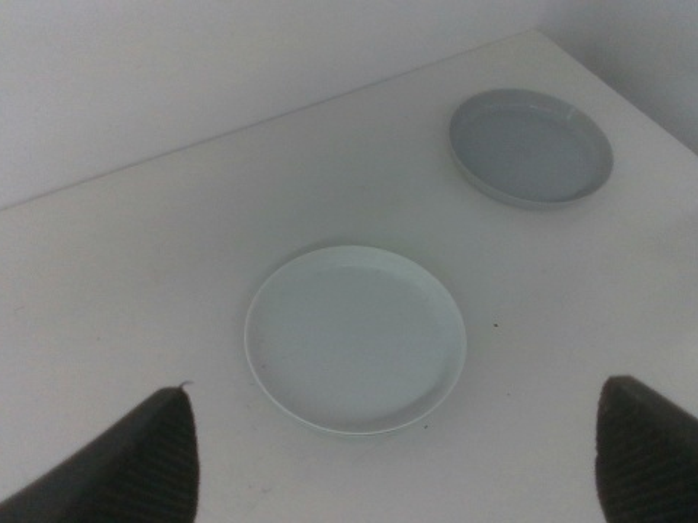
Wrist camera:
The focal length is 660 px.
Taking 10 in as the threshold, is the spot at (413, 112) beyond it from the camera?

Yes.

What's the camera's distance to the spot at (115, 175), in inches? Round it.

27 in.

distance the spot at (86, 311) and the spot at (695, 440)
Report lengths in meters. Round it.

0.57 m.

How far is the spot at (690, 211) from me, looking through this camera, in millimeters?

713 mm.

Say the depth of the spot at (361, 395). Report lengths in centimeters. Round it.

55 cm.

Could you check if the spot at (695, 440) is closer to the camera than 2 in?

No.

